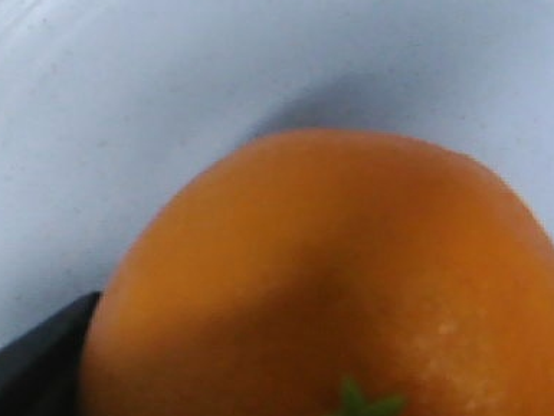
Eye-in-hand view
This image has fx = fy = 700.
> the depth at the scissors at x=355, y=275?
Scissors not visible.
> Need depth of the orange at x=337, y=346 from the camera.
81 millimetres.
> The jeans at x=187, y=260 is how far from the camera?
Not visible.
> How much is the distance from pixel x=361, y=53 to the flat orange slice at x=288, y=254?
No flat orange slice in view.
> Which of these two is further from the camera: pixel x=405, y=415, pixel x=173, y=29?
Pixel x=173, y=29.
